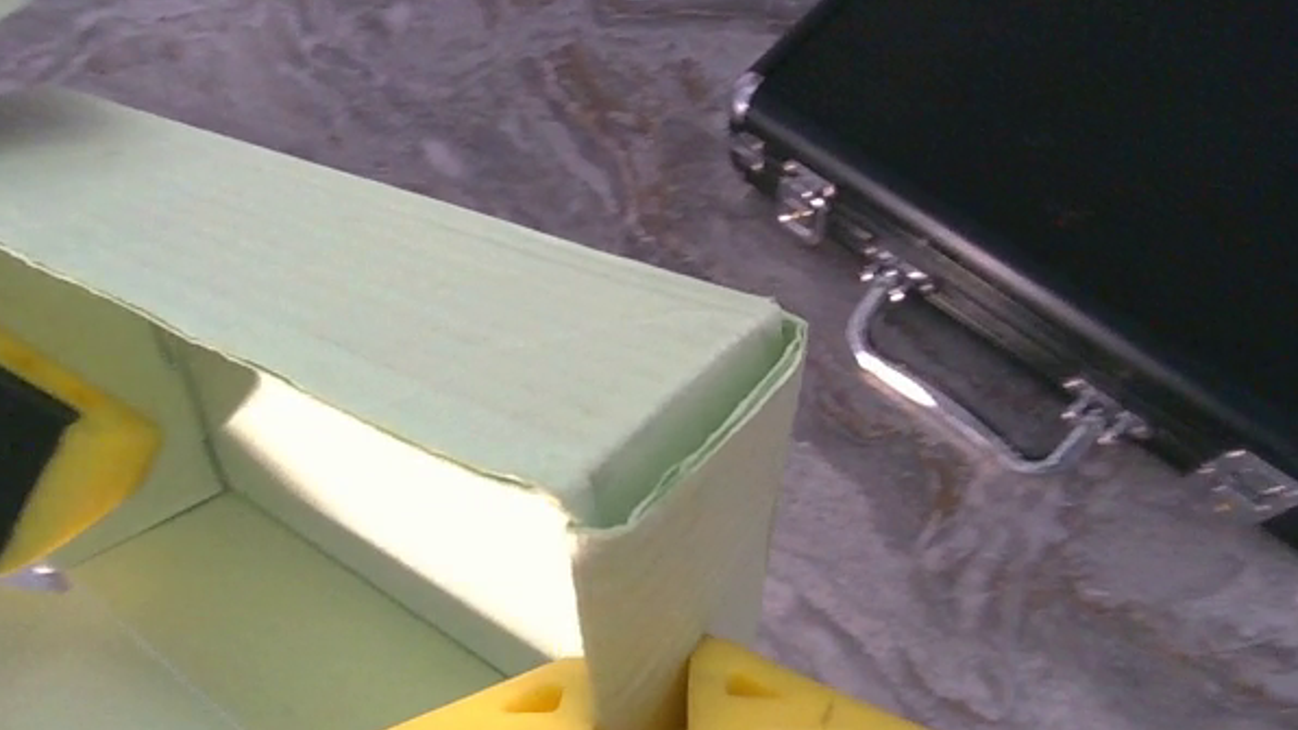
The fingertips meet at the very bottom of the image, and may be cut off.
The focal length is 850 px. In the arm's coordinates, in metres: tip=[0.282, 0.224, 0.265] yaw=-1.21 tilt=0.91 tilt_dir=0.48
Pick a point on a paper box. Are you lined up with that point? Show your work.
Paper box: at (475, 447)
Where the gripper would land, going straight down: (639, 695)
Error right in the image ≈ -0.007 m
Error up in the image ≈ 0.015 m
Image right, in the arm's axes = (cos(yaw), sin(yaw)) = (cos(-1.21), sin(-1.21)) = (0.353, -0.936)
Image up, in the arm's axes = (-sin(yaw), cos(yaw)) = (0.936, 0.353)
Move = error right · image right + error up · image up = -0.007 · (0.353, -0.936) + 0.015 · (0.936, 0.353) = (0.012, 0.012) m
Goal = tip + move = (0.282, 0.224) + (0.012, 0.012) = (0.294, 0.236) m
Length of the move = √(0.012² + 0.012²) = 0.017 m
Lined up (within 0.02 m)? 0.017 < 0.02, so yes
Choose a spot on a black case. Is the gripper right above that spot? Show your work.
Black case: at (1050, 112)
Where the gripper would land, going straight down: (639, 695)
Error right in the image ≈ 0.141 m
Error up in the image ≈ 0.228 m
Image right, in the arm's axes = (cos(yaw), sin(yaw)) = (cos(-1.21), sin(-1.21)) = (0.353, -0.936)
Image up, in the arm's axes = (-sin(yaw), cos(yaw)) = (0.936, 0.353)
Move = error right · image right + error up · image up = 0.141 · (0.353, -0.936) + 0.228 · (0.936, 0.353) = (0.263, -0.051) m
Goal = tip + move = (0.282, 0.224) + (0.263, -0.051) = (0.545, 0.173) m
Length of the move = √(0.263² + (-0.051)²) = 0.268 m
Lined up (within 0.02 m)? 0.268 ≥ 0.02, so no
